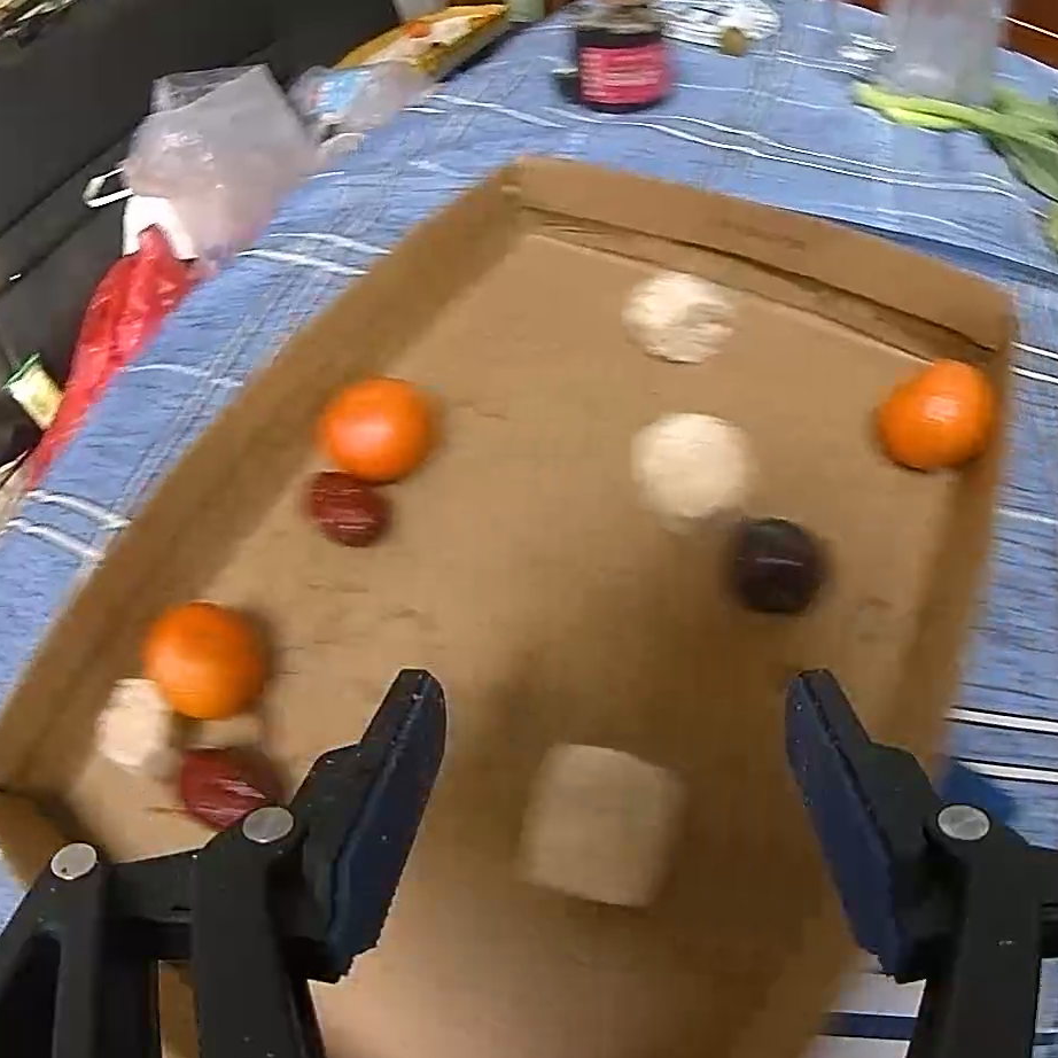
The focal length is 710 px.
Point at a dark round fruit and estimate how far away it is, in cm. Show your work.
Location: (776, 560)
Endpoints: (730, 566), (824, 566)
Size in the image = 824 - 730 = 94 px
Actual size ≈ 2.4 cm
Distance = focal length · actual size / size in the image = 710 · 2.4 / 94 = 18.1 cm
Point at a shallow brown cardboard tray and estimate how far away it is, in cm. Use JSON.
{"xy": [534, 1048], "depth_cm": 12.3}
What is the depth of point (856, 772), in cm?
8.5
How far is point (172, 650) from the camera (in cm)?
15.4
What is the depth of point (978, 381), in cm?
19.4
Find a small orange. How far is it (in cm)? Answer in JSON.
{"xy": [374, 432], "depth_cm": 19.7}
